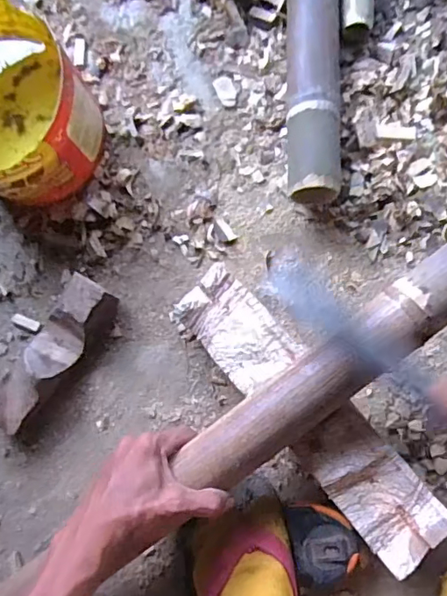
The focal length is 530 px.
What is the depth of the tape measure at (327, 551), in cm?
47.7
